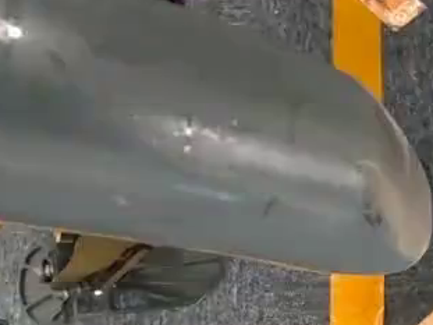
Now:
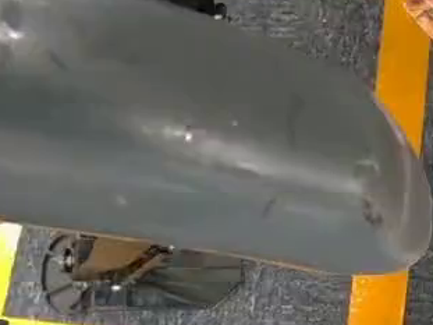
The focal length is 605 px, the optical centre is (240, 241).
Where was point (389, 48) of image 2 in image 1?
[341, 33]
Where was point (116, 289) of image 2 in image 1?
[97, 294]
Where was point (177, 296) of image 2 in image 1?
[160, 295]
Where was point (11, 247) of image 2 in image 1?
out of view
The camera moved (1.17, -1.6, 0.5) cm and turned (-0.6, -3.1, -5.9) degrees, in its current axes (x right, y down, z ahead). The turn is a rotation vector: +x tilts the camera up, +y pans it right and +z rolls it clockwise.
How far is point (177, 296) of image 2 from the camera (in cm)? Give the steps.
In image 1: (160, 295)
Lens distortion: small
With the camera's turn undone = (160, 295) rotated by (0.6, 3.1, 5.9) degrees = (188, 282)
Disparity in y = 282 - 296 = -14 px
Pixels from centre = 282 - 241 = 41 px
Depth = (focal length * move down - pixels from centre * move ahead) / disparity = (605 * (-1.6) - 41 * 0.5) / (-14) = (-968 - 20.5) / (-14) = -988.5 / (-14) = 70.6 cm
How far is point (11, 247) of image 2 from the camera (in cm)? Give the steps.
In image 1: out of view, so can't triangulate
Estimated depth ≈ 75.5 cm
